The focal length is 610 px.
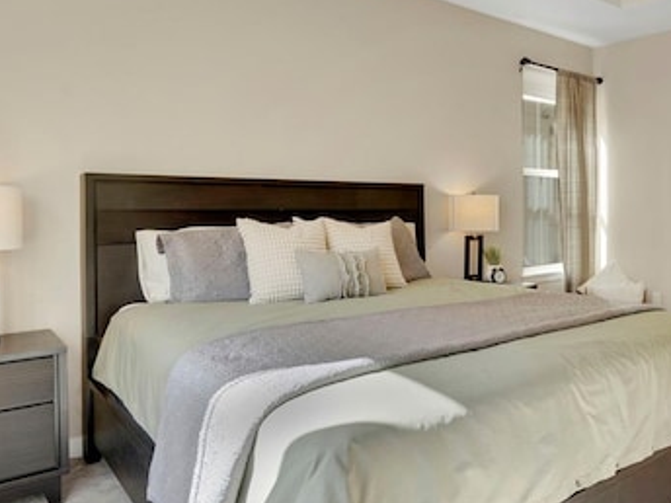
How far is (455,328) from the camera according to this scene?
2.15 metres

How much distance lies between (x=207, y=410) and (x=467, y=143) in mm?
3338

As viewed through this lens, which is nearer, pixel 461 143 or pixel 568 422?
pixel 568 422

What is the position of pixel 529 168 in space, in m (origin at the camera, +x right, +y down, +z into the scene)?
(1.65, -0.70, 4.99)

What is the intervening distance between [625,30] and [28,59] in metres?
4.28

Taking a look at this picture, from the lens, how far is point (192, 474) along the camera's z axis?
5.66ft

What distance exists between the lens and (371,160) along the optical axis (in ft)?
13.4

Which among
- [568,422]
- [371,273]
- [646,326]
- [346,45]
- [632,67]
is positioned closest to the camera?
[568,422]

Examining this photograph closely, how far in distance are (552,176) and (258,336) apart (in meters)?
3.77

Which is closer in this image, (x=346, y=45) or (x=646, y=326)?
(x=646, y=326)

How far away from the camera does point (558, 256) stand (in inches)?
204

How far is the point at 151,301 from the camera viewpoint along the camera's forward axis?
3116 millimetres

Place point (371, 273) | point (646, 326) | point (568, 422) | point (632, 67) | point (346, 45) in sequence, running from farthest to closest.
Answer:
point (632, 67), point (346, 45), point (371, 273), point (646, 326), point (568, 422)

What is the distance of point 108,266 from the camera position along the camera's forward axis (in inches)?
127

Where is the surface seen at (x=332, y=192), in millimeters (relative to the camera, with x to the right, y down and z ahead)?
(-2, -372, 3835)

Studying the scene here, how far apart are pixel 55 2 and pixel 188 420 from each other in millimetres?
2255

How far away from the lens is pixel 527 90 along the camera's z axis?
491cm

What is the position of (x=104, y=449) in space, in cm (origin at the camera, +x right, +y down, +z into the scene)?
(-97, 85, 297)

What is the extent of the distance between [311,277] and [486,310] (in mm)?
855

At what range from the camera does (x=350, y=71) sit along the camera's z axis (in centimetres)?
394

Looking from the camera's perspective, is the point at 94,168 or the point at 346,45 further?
the point at 346,45

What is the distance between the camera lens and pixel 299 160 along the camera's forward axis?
379 centimetres

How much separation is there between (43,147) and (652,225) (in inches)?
177
